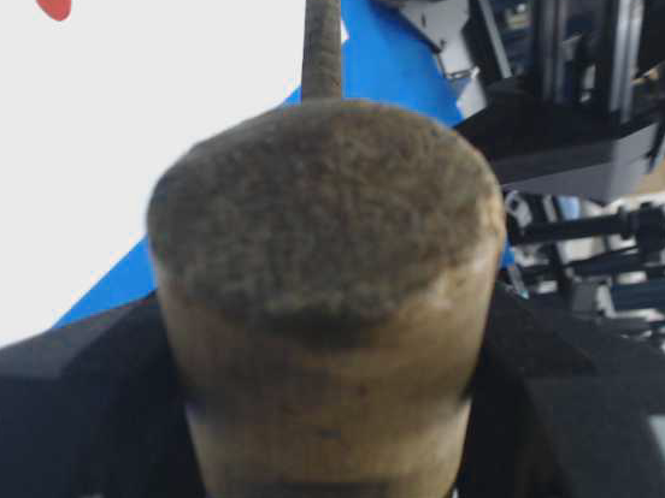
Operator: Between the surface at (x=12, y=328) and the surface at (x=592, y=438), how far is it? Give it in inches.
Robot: 3.2 in.
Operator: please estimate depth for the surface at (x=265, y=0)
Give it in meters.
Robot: 0.500 m.
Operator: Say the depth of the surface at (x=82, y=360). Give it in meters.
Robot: 0.110 m.
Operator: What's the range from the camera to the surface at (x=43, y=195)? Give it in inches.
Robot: 13.1 in.
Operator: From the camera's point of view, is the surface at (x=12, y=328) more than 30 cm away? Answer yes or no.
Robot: No.
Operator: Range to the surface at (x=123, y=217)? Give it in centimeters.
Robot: 37.2 cm.
